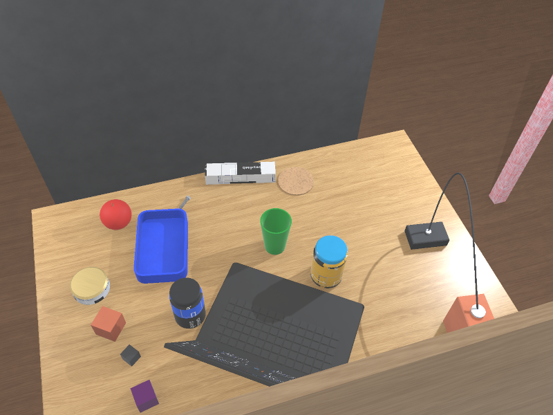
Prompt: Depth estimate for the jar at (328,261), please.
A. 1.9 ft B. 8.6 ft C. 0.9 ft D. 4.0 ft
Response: D.

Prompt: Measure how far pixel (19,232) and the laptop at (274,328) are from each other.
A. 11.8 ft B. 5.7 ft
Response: B.

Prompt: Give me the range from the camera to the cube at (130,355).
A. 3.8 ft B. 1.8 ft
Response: A.

